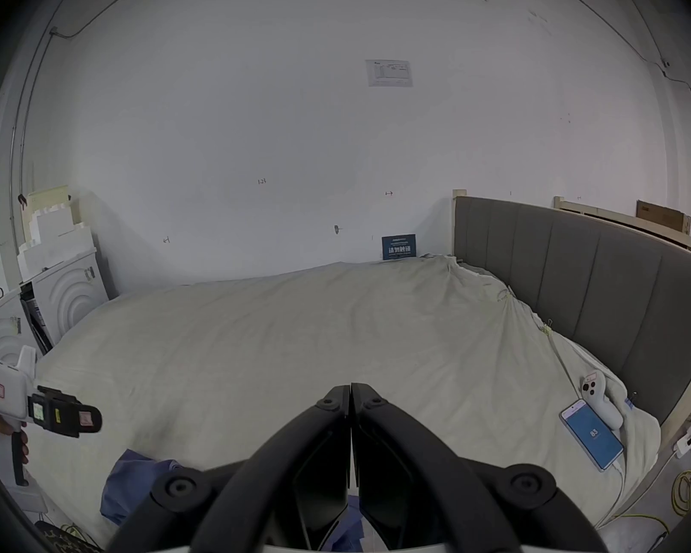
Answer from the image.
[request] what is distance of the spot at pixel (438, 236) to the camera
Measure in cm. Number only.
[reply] 121.7
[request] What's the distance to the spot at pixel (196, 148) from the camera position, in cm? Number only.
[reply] 99.7
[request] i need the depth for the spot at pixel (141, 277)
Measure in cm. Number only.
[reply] 120.8
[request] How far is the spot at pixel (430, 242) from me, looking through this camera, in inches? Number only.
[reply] 48.3
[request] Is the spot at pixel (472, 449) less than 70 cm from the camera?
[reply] Yes.
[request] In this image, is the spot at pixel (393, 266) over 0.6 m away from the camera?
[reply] Yes.
